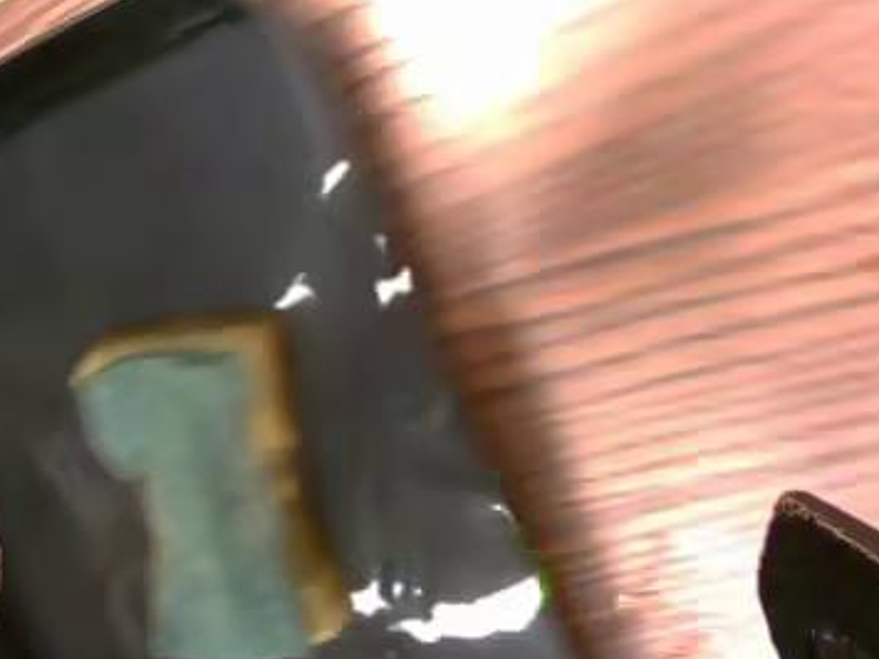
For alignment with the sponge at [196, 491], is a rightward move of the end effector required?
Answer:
No
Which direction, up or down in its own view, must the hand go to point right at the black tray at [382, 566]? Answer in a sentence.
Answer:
That's a move down.
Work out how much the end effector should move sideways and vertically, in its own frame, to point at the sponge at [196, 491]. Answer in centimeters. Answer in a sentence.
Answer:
Move the gripper 4.8 cm left and 7.8 cm down.
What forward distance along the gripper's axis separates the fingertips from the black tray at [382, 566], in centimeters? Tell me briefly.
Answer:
Approximately 10.2 cm.
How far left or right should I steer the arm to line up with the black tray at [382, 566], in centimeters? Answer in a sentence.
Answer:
That's 0.2 cm right.
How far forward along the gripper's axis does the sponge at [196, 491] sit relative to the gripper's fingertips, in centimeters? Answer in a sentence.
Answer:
It's 9.4 cm.
